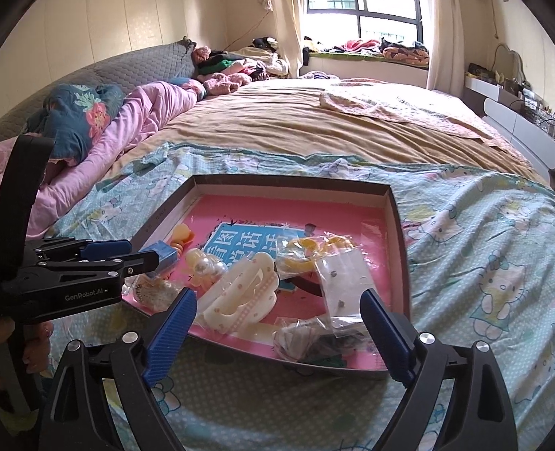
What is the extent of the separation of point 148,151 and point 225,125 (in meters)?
0.279

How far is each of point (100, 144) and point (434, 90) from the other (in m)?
2.803

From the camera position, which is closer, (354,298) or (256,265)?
(354,298)

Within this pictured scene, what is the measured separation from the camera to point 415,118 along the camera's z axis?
55.2 cm

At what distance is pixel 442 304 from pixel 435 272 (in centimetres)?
4.1

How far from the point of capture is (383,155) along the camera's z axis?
15.91 inches

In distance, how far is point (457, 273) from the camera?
181 millimetres

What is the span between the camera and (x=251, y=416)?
0.124 m

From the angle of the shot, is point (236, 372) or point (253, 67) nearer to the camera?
point (236, 372)

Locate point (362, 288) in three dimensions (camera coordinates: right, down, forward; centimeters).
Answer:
(6.3, 4.6, 15.3)

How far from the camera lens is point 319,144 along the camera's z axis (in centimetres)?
46.8

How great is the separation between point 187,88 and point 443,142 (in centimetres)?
129.2

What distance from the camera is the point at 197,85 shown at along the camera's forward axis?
113.2cm

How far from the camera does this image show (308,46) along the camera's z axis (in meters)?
2.016

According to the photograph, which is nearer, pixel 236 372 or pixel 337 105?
pixel 236 372

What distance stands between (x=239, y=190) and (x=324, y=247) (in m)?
0.183

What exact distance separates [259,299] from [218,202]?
0.202 metres

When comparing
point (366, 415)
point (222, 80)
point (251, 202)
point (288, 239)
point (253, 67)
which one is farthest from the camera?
point (253, 67)

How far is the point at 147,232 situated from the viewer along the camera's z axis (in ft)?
0.862

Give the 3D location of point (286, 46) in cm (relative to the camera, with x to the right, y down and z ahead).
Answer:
(10.0, -192.1, 183.9)

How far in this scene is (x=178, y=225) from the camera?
30.5 centimetres

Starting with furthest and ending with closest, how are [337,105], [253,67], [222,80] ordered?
[253,67] → [222,80] → [337,105]

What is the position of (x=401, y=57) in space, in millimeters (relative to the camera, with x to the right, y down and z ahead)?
(1384, -1898, 1689)
